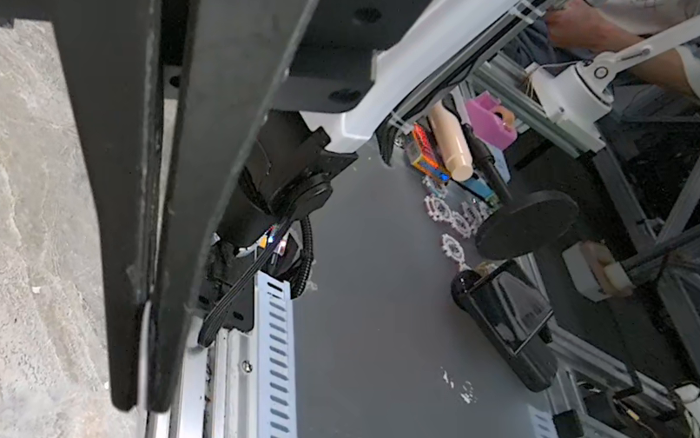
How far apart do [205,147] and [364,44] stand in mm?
63

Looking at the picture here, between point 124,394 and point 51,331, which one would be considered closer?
point 124,394

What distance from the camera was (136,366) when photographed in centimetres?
10.0

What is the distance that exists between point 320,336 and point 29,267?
287 millimetres

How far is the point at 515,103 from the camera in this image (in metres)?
1.358

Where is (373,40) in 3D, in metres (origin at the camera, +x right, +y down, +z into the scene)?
(0.004, -0.038, 0.147)

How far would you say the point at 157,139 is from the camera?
10.3 centimetres

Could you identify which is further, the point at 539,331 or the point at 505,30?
the point at 539,331

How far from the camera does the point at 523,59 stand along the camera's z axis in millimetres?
1505

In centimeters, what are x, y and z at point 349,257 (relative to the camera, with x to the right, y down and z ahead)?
(-0.6, 4.1, 67.7)

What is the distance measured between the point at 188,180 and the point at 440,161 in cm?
87.7

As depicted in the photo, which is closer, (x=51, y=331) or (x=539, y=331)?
(x=51, y=331)

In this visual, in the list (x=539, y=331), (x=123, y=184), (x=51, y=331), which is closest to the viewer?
(x=123, y=184)

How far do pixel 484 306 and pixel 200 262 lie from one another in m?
0.710

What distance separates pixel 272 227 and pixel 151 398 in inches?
16.09

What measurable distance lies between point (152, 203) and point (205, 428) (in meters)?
0.372

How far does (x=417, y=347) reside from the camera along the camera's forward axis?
67.8 cm

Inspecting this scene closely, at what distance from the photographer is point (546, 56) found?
5.032ft

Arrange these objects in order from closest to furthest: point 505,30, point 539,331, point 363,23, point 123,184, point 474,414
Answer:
point 123,184
point 363,23
point 505,30
point 474,414
point 539,331

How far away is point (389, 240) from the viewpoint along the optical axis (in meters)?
0.753

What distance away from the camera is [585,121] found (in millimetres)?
1448

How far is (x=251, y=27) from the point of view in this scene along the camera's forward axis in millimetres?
98

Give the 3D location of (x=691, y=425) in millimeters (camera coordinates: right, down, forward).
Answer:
(429, 265, 994)
